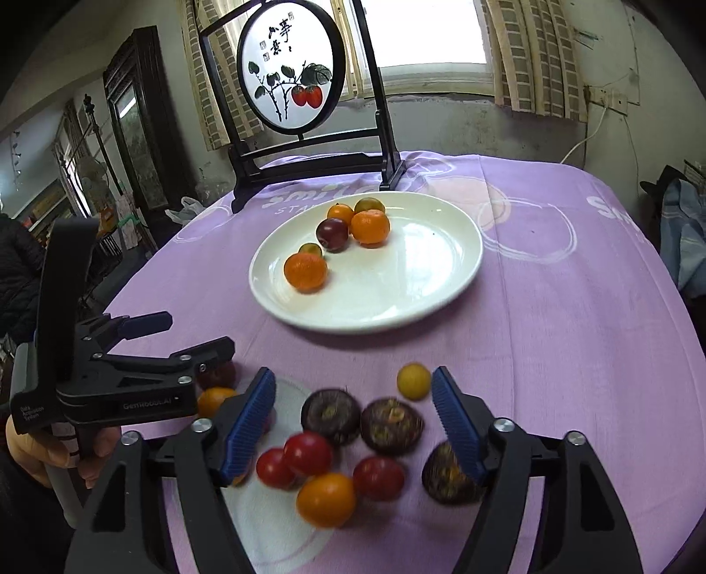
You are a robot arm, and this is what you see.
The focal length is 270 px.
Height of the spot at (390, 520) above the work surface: 0 millimeters
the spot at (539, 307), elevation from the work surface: 0 millimeters
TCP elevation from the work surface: 73 millimeters
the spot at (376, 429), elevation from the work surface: 22 millimeters
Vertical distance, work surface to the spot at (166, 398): 102 millimeters
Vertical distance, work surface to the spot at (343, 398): 18 millimeters
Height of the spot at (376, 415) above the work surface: 21 millimeters
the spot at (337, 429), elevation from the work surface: 19 millimeters
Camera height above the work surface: 190 millimeters
